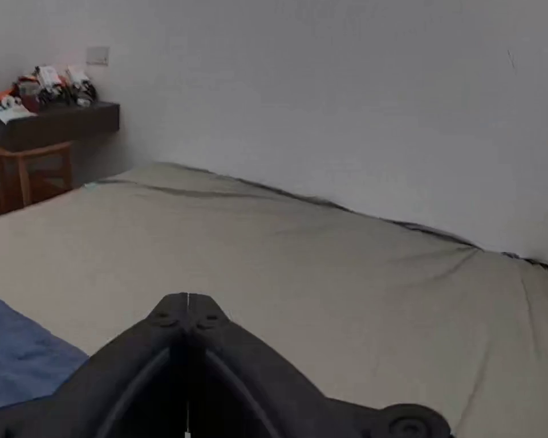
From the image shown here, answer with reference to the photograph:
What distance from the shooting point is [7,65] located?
4.458 ft

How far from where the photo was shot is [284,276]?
782 millimetres

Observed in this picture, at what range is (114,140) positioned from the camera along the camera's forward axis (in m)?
1.484

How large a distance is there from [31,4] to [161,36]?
1.162m

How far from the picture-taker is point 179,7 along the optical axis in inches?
43.63

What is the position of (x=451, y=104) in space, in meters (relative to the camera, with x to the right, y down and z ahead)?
(0.619, -0.345, 0.966)

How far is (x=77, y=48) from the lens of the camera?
1.338m

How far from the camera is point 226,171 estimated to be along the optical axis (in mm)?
1340

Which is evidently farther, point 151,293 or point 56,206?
point 56,206

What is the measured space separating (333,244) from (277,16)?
0.808 m

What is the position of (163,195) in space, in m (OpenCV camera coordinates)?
(-0.378, -0.077, 1.069)

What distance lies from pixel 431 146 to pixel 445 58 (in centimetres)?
29.5

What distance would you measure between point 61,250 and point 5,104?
34.66 inches

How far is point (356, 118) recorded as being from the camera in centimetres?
109.1

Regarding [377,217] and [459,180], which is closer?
[459,180]

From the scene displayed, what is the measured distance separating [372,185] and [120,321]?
3.095 feet

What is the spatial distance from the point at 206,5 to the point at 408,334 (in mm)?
1280

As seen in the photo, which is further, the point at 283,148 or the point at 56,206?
the point at 283,148

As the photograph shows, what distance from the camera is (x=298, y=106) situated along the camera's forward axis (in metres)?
1.139

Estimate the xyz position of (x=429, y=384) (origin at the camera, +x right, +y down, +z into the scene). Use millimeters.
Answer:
(303, 309, 531)

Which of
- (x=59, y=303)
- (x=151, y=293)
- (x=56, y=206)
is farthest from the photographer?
(x=56, y=206)

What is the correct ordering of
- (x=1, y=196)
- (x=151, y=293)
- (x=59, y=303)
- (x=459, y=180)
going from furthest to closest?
(x=1, y=196)
(x=459, y=180)
(x=151, y=293)
(x=59, y=303)

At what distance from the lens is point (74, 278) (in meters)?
0.600
